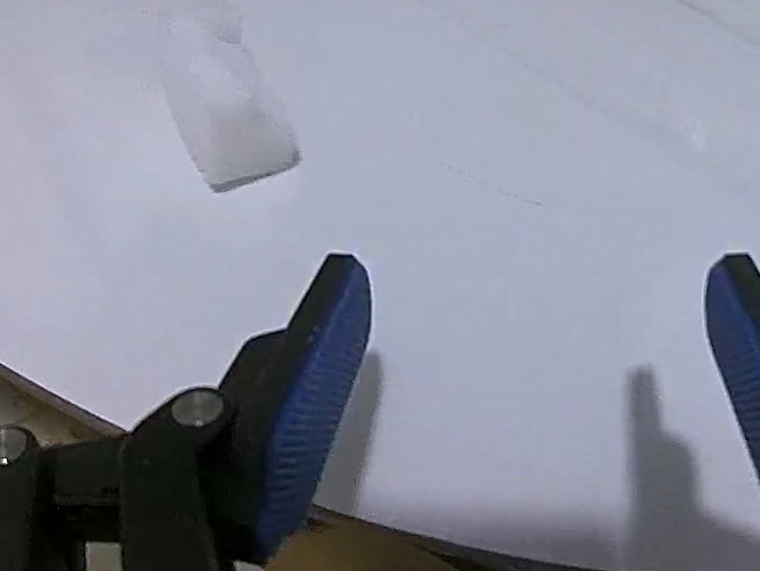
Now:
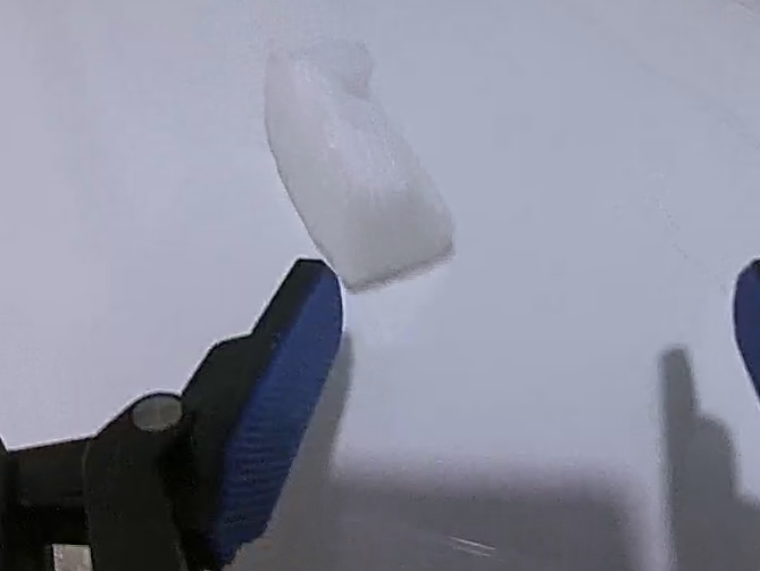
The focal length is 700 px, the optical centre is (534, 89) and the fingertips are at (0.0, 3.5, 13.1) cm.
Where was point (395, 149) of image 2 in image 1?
[250, 80]
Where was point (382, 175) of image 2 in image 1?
[232, 94]
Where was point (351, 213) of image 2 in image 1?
[208, 128]
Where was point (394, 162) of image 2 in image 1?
[245, 86]
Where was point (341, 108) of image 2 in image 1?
[207, 48]
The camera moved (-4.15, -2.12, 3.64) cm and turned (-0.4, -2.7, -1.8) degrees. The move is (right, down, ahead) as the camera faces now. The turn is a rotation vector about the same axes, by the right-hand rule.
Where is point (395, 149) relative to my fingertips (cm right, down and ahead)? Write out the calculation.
Same point in image 1: (250, 80)
Lens distortion: too large to triangulate
Depth by eye ≈ 16.4 cm
Right of the camera = (x - centre x) * depth / focal length = (395 - 534) * 16.4 / 700 = -3.3 cm
Down from the camera = (y - centre y) * depth / focal length = (149 - 89) * 16.4 / 700 = 1.4 cm
Offset = (right, down, depth) - fingertips = (-3.3, 1.4, 16.4) - (0.0, 3.5, 13.1) = (-3.3, -2.1, 3.3) cm
Is that point where the fingertips would close? no
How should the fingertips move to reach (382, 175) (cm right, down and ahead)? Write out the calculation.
Same point in image 1: (232, 94)
Lens distortion: too large to triangulate
Depth by eye ≈ 15.2 cm
Right of the camera = (x - centre x) * depth / focal length = (382 - 534) * 15.2 / 700 = -3.3 cm
Down from the camera = (y - centre y) * depth / focal length = (175 - 89) * 15.2 / 700 = 1.9 cm
Offset = (right, down, depth) - fingertips = (-3.3, 1.9, 15.2) - (0.0, 3.5, 13.1) = (-3.3, -1.6, 2.1) cm
Is that point where the fingertips would close? no
